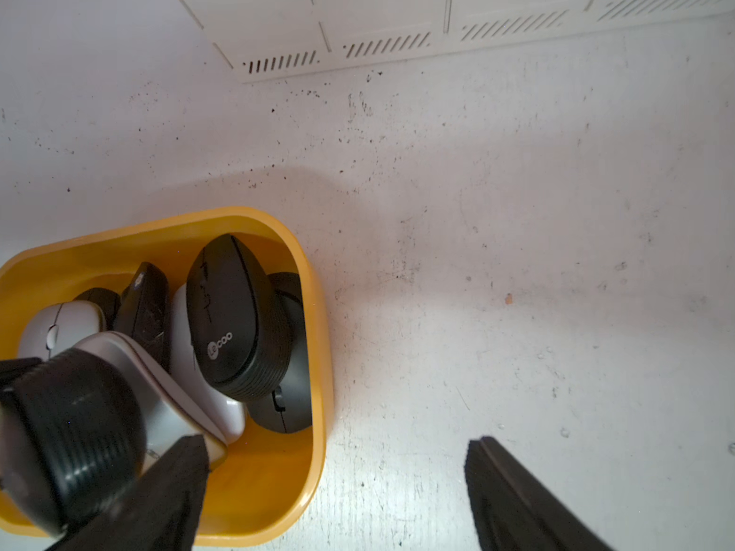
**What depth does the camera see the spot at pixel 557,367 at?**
It's 20.2 centimetres away.

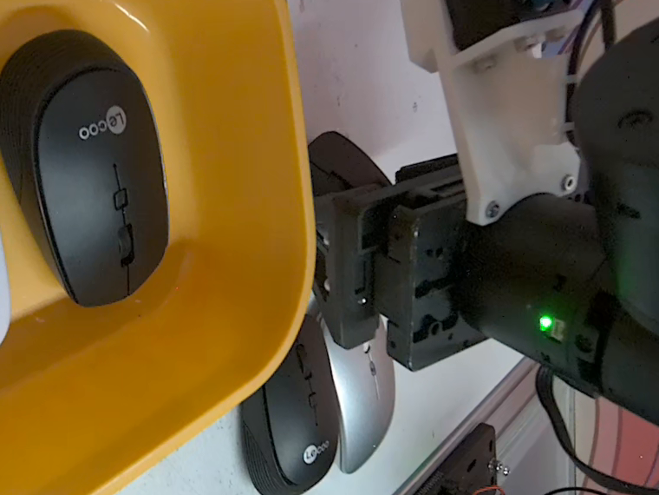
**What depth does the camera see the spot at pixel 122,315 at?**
It's 23.8 centimetres away.

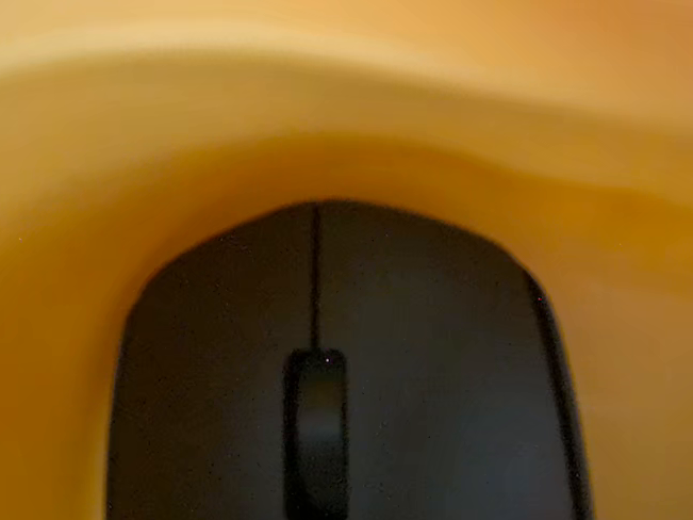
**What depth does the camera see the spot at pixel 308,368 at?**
It's 7.8 centimetres away.

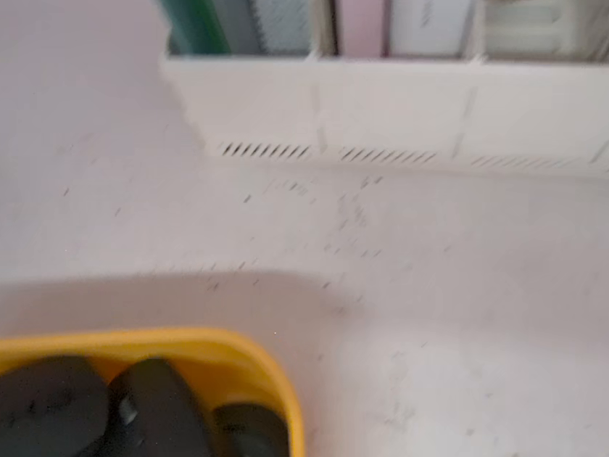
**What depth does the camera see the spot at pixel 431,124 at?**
It's 28.9 centimetres away.

